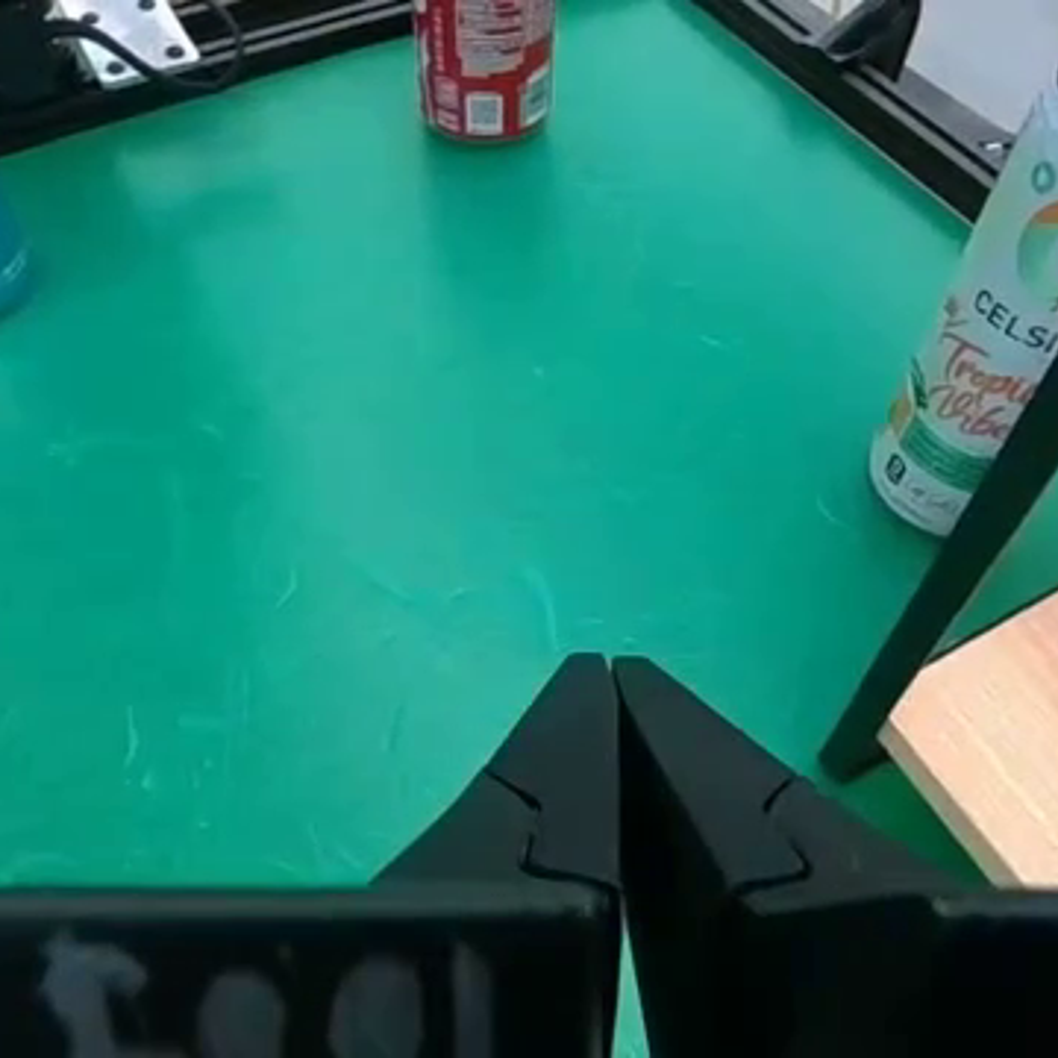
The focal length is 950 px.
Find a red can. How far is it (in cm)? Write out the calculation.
Position in the image: (459, 42)
Edge pixels: (421, 70), (551, 70)
Span in pixels = 551 - 421 = 130 px
Actual span ≈ 6.0 cm
Distance from the camera = focal length · actual span / span in pixels = 950 · 6.0 / 130 = 43.8 cm
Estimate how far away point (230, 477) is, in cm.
35.3
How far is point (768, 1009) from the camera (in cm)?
5.6
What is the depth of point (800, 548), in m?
0.332
